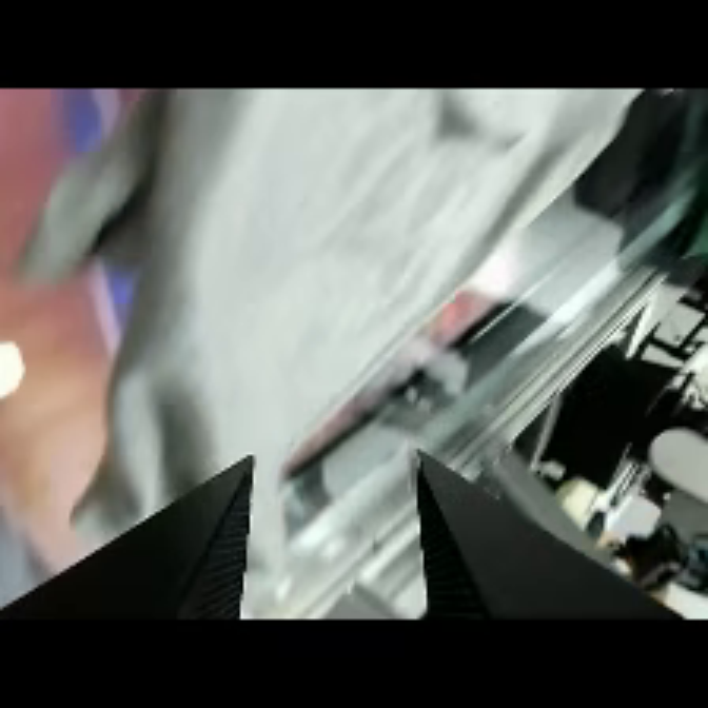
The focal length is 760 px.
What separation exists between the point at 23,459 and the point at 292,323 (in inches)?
5.13

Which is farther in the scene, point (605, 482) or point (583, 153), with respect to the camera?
point (605, 482)

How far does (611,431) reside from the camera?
0.712 meters

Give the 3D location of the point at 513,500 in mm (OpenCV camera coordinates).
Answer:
(145, 106, 598)

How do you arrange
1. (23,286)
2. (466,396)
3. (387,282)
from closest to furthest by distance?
(23,286)
(387,282)
(466,396)

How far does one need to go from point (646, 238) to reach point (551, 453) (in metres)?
0.238

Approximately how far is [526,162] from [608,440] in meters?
0.356

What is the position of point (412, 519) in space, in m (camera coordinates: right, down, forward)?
(0.064, 0.120, 0.590)

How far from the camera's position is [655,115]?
0.597 meters

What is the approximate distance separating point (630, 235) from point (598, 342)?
0.106m

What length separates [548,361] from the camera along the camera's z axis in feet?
2.285

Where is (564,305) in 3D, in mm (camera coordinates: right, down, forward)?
(201, -53, 653)

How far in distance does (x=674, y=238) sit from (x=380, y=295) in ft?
1.951

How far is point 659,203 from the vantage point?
2.414ft

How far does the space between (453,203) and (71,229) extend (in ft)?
0.774

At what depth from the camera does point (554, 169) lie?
1.621ft

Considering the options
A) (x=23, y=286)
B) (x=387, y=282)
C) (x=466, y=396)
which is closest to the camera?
(x=23, y=286)

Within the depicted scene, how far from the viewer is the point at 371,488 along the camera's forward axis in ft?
1.698

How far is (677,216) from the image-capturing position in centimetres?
80.8

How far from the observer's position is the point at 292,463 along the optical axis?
1.412ft

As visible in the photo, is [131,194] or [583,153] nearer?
[131,194]

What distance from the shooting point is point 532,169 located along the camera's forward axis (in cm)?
46.6

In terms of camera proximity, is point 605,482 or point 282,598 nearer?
point 282,598
